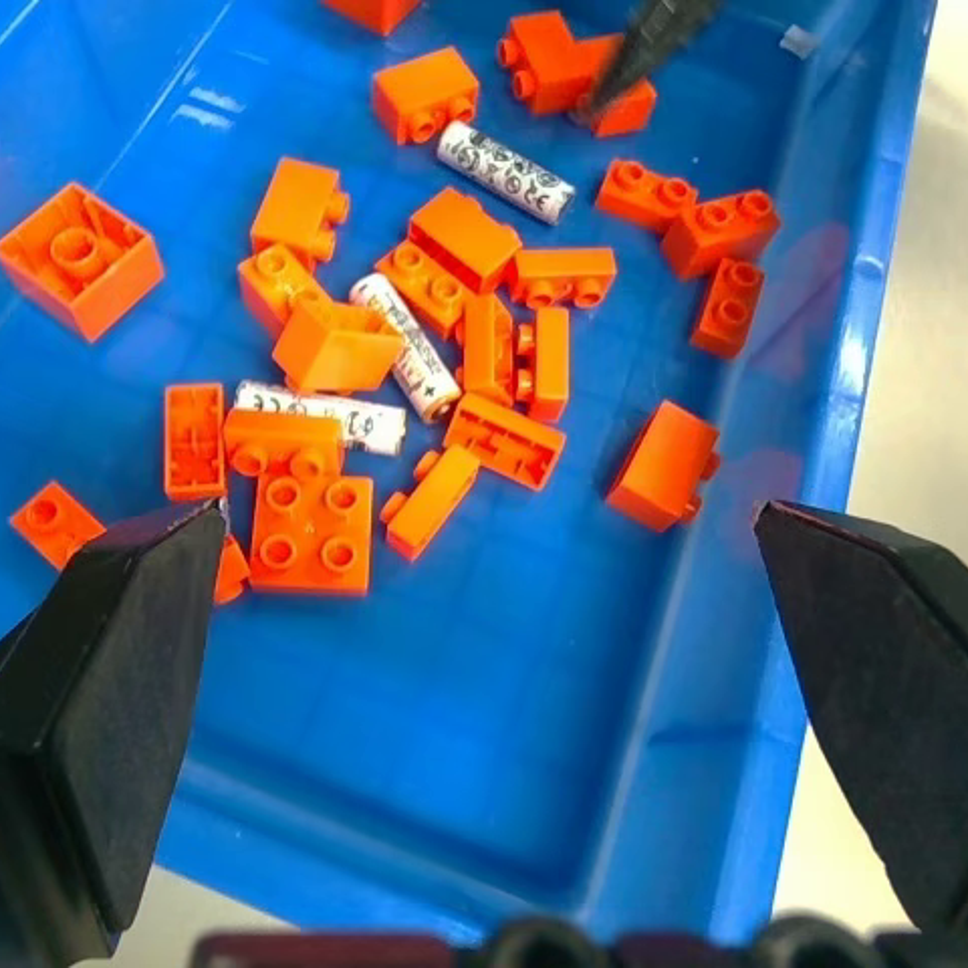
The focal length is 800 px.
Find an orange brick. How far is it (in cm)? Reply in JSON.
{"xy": [674, 458], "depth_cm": 21.3}
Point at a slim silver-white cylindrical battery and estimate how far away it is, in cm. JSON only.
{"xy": [535, 190], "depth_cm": 24.8}
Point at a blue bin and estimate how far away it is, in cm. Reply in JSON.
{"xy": [553, 720], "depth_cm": 19.8}
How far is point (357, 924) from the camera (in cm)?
12.8
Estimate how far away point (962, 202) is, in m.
0.283
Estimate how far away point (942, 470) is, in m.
0.241
